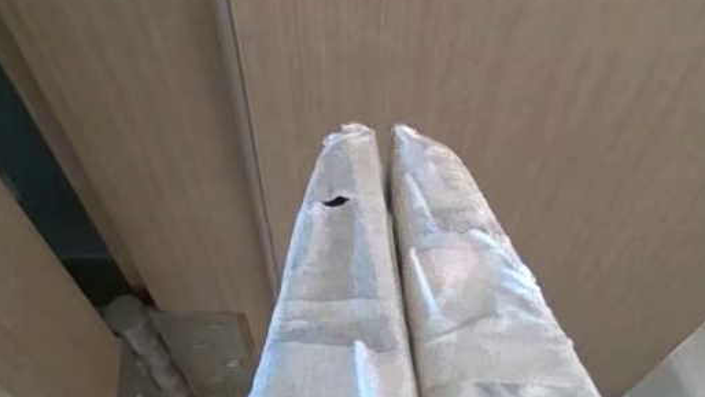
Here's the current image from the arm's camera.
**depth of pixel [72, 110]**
27.6 centimetres

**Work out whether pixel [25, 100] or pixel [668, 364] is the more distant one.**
Pixel [668, 364]

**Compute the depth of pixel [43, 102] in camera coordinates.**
27.1 centimetres

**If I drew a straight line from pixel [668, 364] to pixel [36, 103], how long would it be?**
61.8 centimetres

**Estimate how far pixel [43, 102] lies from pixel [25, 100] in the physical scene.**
0.5 centimetres

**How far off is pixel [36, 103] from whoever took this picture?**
27.1 centimetres

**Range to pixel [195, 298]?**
41.2 centimetres

